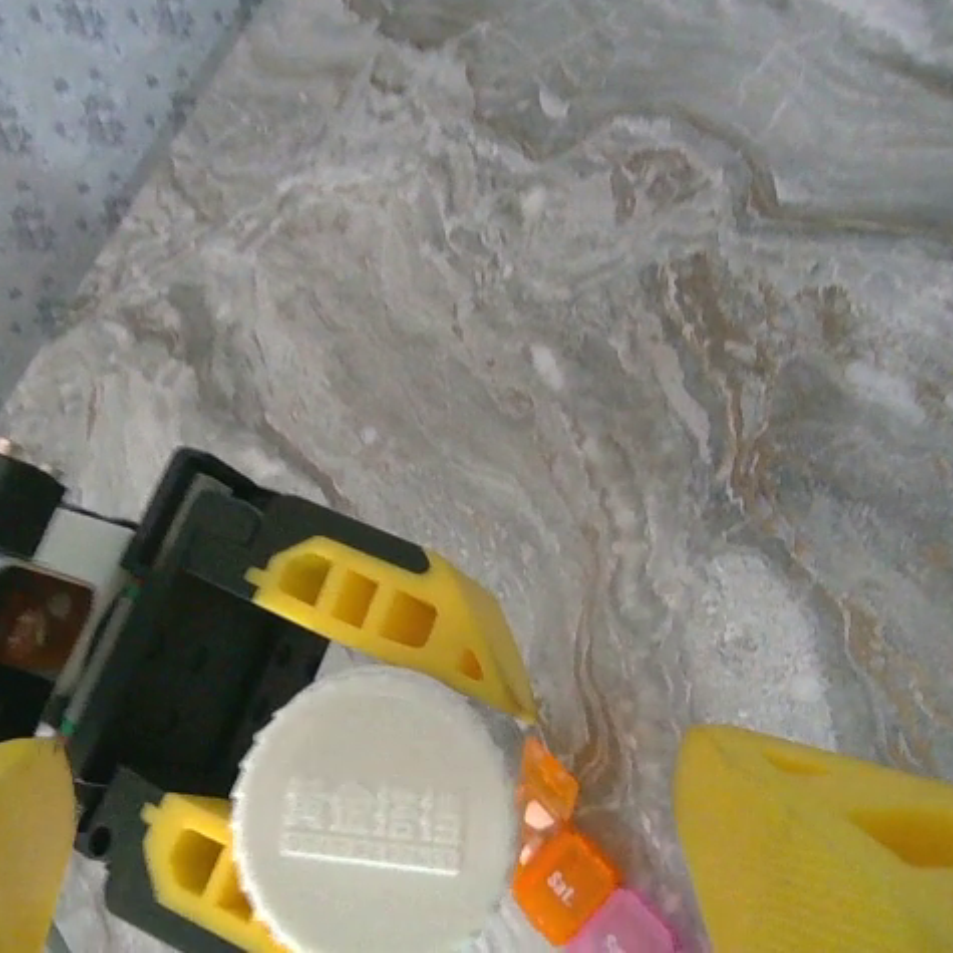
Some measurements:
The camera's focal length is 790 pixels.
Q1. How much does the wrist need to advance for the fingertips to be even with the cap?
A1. 1.0 cm

